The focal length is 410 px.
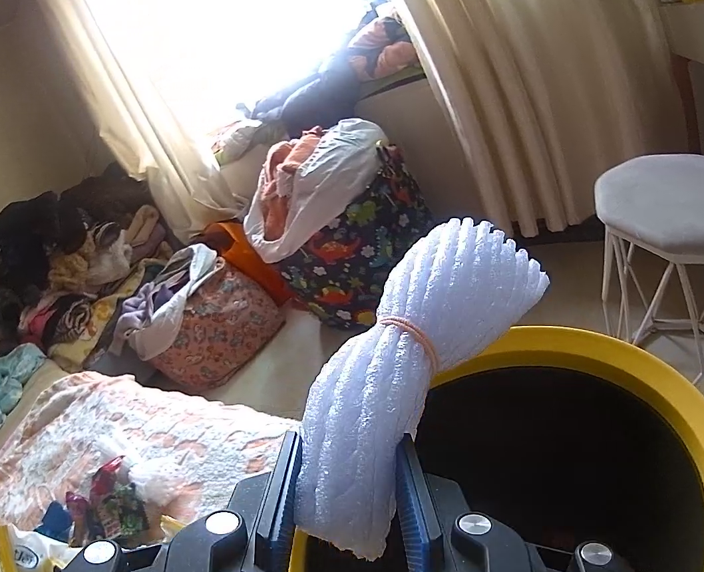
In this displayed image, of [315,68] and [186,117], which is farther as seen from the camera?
[186,117]

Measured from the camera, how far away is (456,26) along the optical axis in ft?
2.836

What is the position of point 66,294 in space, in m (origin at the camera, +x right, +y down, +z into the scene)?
(-1.238, -0.010, 1.466)

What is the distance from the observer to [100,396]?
0.556m

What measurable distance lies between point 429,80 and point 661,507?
3.677 feet

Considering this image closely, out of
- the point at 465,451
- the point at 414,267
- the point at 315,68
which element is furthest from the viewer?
the point at 315,68

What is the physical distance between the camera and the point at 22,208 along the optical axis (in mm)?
1406

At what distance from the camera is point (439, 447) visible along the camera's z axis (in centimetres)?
27.3

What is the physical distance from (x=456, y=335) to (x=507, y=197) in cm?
109.7

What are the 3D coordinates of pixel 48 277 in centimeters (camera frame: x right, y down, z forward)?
(-129.2, -9.0, 139.9)

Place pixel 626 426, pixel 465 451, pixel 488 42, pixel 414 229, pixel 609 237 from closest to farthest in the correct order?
pixel 626 426 < pixel 465 451 < pixel 609 237 < pixel 488 42 < pixel 414 229

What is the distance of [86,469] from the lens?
1.244ft

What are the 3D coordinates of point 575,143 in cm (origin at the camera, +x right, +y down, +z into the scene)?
(60.8, -41.4, 95.6)

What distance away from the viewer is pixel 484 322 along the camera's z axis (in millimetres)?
135

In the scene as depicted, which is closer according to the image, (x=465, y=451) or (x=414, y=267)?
(x=414, y=267)

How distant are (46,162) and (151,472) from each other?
264.5cm

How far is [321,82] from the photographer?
1.232m

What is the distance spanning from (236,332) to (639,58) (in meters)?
1.538

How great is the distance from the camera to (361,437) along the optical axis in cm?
9.8

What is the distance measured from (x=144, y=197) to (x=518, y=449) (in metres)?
1.946

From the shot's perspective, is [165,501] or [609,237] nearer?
[165,501]

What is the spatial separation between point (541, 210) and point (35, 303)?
76.12 inches

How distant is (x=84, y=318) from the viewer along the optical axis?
4.832 ft
